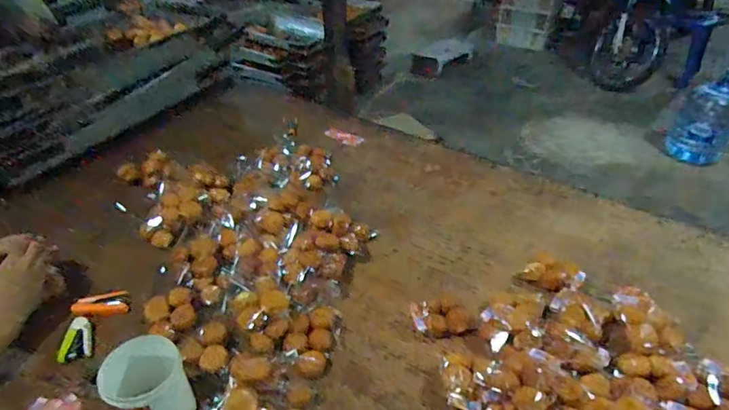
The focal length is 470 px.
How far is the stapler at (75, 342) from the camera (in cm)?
83.8
